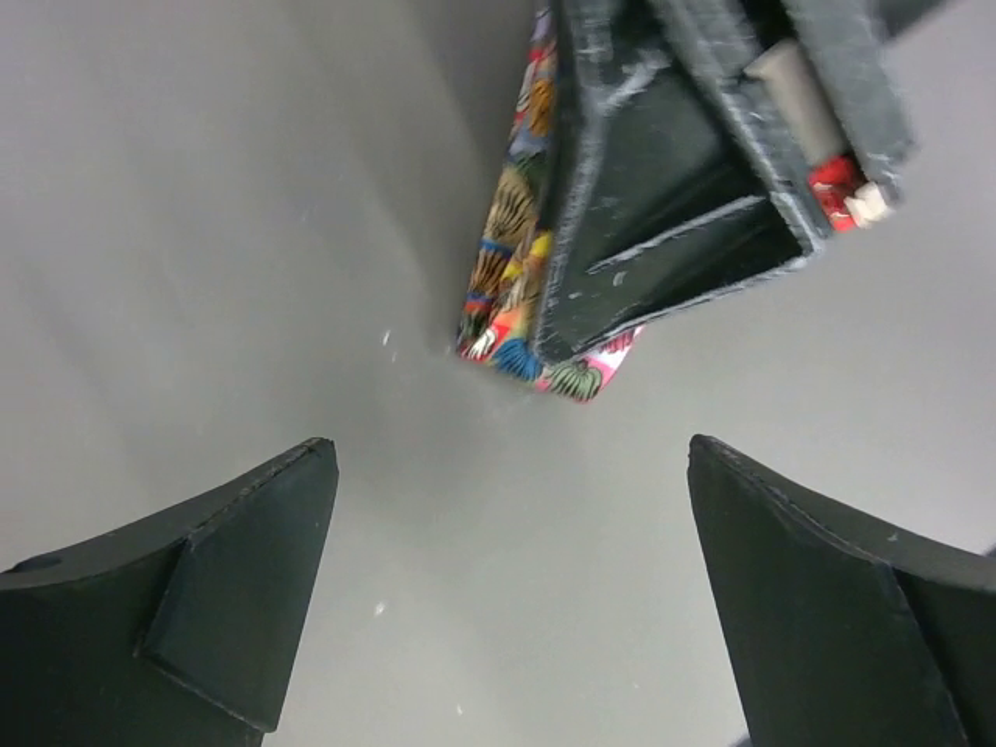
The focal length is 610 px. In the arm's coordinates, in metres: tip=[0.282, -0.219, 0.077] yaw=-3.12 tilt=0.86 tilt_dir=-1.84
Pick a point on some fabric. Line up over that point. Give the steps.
Fabric: pixel (509, 271)
Spot straight below the gripper: (453, 420)
Error right in the picture ≈ 0.013 m
Error up in the picture ≈ 0.049 m
Picture right, in the arm's axes = (cos(yaw), sin(yaw)) = (cos(-3.12), sin(-3.12)) = (-1.000, -0.022)
Picture up, in the arm's axes = (-sin(yaw), cos(yaw)) = (0.022, -1.000)
Move = error right · picture right + error up · picture up = 0.013 · (-1.000, -0.022) + 0.049 · (0.022, -1.000) = (-0.012, -0.049) m
New position = tip + move = (0.282, -0.219) + (-0.012, -0.049) = (0.270, -0.268) m
Distance to move = √((-0.012)² + (-0.049)²) = 0.050 m
Lined up already (within 0.02 m)? 0.050 ≥ 0.02, so no
